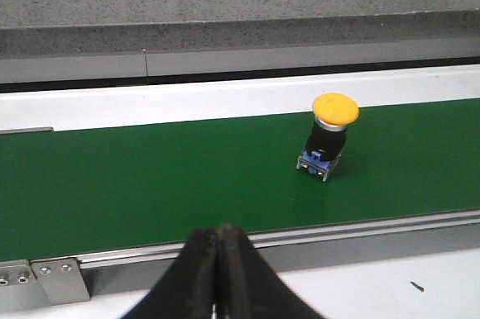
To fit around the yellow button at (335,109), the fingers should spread 36 millimetres.
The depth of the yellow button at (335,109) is 326 millimetres.
